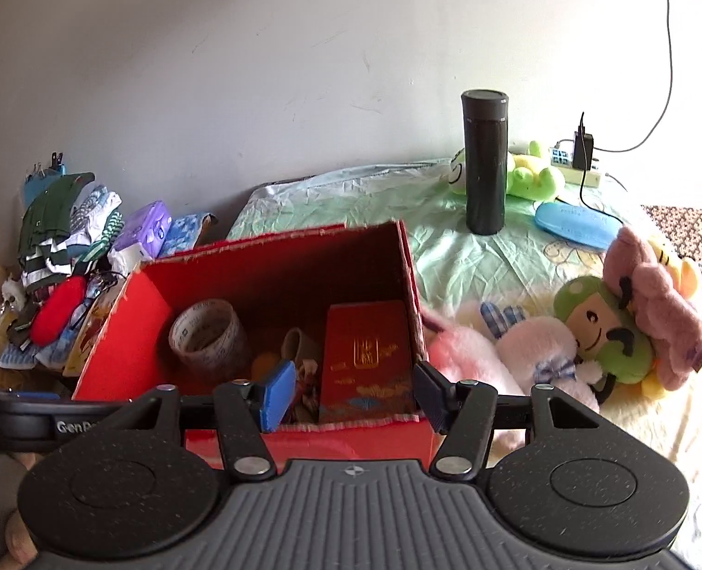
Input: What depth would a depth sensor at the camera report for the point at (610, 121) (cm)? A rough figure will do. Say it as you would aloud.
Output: Fifty-four centimetres
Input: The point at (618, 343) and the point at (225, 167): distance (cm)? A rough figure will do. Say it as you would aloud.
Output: Seventy-seven centimetres
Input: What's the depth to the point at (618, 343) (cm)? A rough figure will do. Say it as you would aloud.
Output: Twenty-four centimetres
